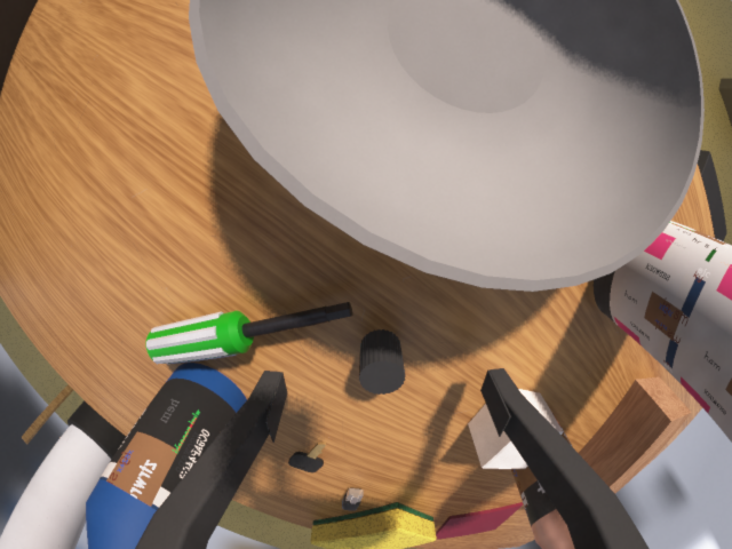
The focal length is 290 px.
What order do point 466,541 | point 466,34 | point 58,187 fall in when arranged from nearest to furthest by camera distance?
point 466,34
point 58,187
point 466,541

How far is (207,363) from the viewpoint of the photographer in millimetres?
142

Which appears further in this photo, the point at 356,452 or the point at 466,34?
the point at 356,452

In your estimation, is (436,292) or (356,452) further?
(356,452)

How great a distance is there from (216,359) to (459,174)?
15.1 centimetres

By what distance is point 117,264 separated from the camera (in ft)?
0.394

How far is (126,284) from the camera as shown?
0.124 meters

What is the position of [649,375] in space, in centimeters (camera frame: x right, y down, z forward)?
(25.4, 9.1, 15.5)

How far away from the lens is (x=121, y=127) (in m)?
0.092

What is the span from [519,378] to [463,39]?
17.3 centimetres

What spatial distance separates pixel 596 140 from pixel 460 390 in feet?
0.467

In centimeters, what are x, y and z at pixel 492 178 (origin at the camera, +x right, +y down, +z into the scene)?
(4.5, -3.4, 9.1)

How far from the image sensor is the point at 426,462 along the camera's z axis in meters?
0.176

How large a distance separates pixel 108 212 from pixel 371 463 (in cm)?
23.3

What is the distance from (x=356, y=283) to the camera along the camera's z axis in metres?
0.122

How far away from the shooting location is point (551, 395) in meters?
0.152

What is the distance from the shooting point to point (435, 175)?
88mm
